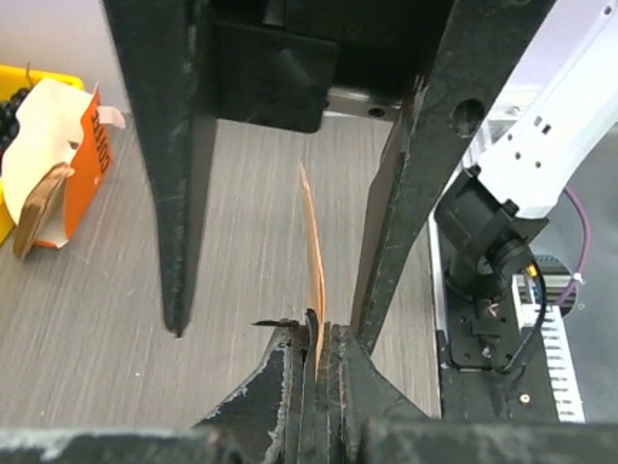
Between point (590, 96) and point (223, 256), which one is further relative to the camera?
point (223, 256)

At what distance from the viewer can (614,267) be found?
0.589m

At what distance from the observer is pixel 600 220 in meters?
0.630

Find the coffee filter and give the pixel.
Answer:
[313,257]

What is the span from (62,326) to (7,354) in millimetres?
56

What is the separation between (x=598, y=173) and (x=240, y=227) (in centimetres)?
43.7

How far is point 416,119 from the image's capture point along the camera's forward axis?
5.59 inches

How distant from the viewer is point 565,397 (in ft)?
1.648

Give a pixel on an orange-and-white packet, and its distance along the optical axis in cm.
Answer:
[60, 157], 62.4 cm

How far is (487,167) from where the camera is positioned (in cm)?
46.0

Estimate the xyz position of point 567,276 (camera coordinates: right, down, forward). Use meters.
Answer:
(0.274, 0.047, 0.580)

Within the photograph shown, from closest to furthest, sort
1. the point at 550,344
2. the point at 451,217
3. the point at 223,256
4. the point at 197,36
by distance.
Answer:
1. the point at 197,36
2. the point at 451,217
3. the point at 550,344
4. the point at 223,256

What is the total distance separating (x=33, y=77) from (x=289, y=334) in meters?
0.727

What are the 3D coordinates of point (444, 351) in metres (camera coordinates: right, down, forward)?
(0.133, 0.117, 0.537)

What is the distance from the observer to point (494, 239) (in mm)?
461

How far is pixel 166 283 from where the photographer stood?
0.160 metres

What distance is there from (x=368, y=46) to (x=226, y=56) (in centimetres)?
4.2

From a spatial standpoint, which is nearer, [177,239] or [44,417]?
[177,239]

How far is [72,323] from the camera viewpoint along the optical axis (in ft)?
1.890
